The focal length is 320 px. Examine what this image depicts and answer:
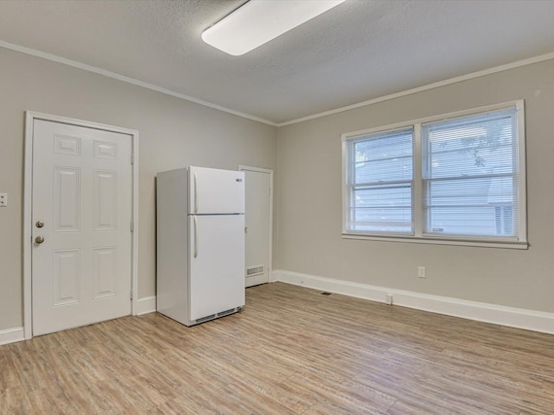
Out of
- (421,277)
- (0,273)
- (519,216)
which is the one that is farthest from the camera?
(421,277)

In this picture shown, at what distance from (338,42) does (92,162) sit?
263 cm

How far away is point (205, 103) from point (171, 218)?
1.71m

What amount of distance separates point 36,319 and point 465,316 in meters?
4.21

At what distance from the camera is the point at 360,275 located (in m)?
4.25

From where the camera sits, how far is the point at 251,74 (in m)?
3.35

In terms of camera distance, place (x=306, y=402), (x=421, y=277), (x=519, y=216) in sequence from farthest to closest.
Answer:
(x=421, y=277) > (x=519, y=216) > (x=306, y=402)

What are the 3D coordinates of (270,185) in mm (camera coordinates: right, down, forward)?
(-115, -366, 5171)

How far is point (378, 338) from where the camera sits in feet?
9.45

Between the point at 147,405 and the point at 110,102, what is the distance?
9.48ft

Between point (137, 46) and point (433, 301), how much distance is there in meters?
3.97

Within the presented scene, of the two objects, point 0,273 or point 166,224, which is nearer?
point 0,273

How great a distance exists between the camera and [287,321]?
3.33m

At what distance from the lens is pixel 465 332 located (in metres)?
3.00

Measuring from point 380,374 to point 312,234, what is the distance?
2.68 metres

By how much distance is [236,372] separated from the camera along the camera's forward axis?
226cm

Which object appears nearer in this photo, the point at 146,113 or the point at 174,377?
the point at 174,377

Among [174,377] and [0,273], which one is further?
[0,273]

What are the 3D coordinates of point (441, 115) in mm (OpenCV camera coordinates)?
(1846, -1039, 3592)

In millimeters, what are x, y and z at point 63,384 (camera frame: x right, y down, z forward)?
(-1424, 1182, 2089)

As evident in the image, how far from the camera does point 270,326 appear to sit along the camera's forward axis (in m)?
3.19

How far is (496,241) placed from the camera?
3.25 meters

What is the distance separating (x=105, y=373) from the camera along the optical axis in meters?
2.22
